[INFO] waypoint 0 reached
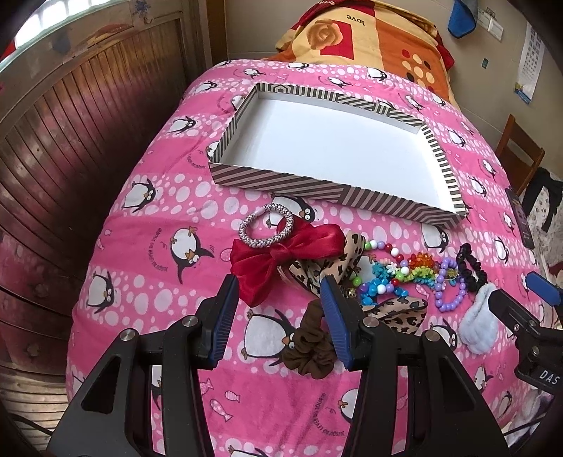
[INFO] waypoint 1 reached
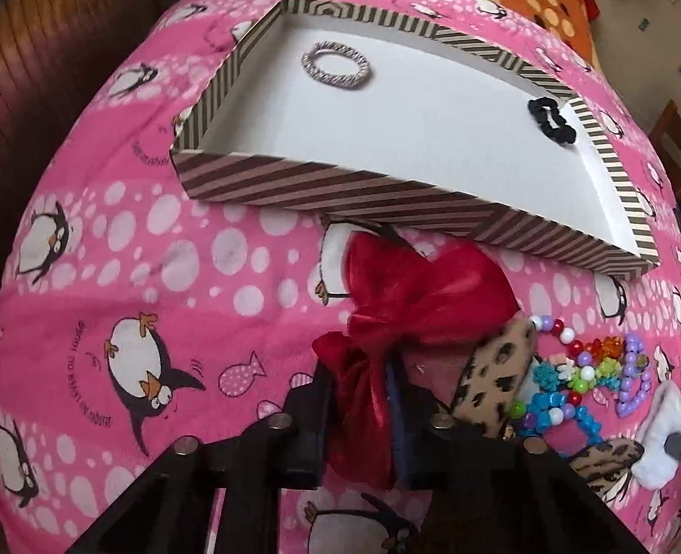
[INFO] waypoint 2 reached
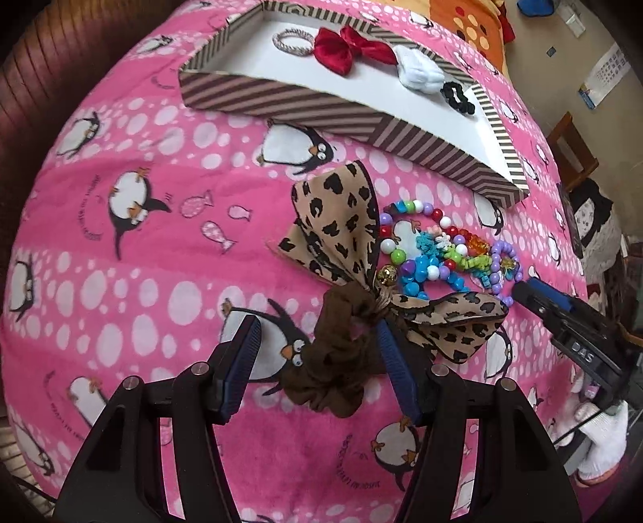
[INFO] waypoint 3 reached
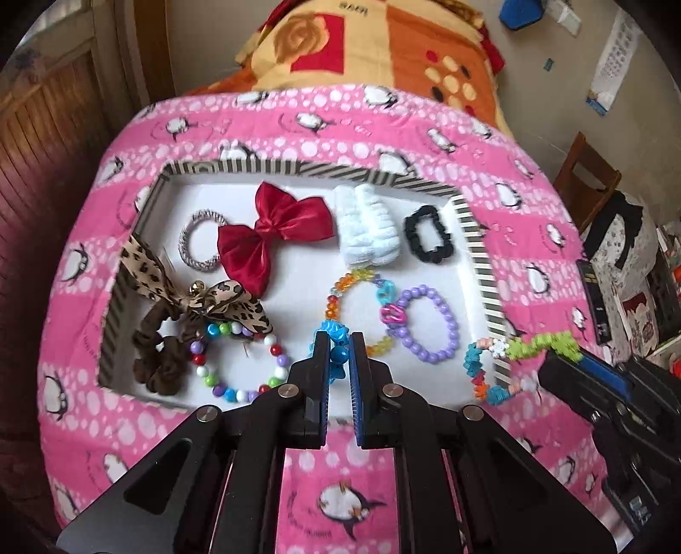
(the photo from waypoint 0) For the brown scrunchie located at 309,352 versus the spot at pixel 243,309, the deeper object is the spot at pixel 243,309.
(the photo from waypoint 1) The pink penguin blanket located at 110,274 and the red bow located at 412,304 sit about 0.141 m from each other.
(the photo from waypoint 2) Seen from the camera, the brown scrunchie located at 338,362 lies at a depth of 0.100 m.
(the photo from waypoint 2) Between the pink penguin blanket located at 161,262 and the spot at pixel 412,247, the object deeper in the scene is the spot at pixel 412,247.
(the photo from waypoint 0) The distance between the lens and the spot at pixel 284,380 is 0.154 m.
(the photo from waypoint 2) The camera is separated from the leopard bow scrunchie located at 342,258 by 0.119 m.
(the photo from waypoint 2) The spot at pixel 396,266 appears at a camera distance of 0.149 m.
